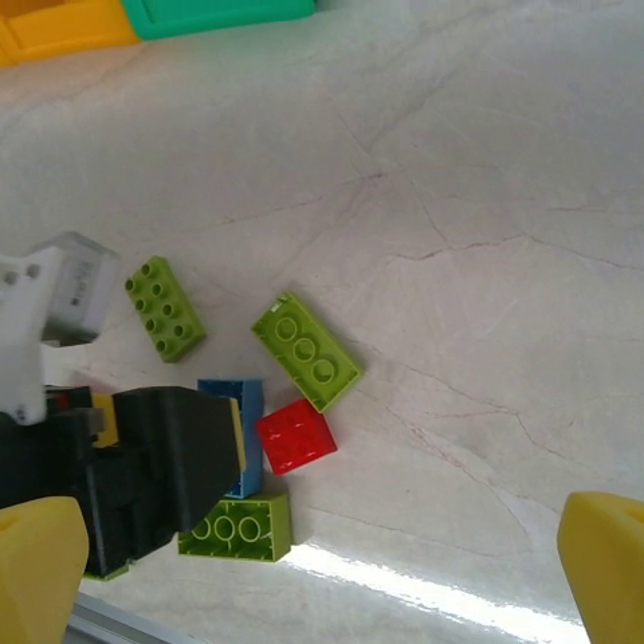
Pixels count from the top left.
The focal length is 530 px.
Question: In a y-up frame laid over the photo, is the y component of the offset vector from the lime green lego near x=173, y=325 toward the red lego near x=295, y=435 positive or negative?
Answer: Negative

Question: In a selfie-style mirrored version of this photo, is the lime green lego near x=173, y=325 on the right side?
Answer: Yes

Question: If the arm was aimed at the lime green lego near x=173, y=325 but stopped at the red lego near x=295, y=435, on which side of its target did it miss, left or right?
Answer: Right

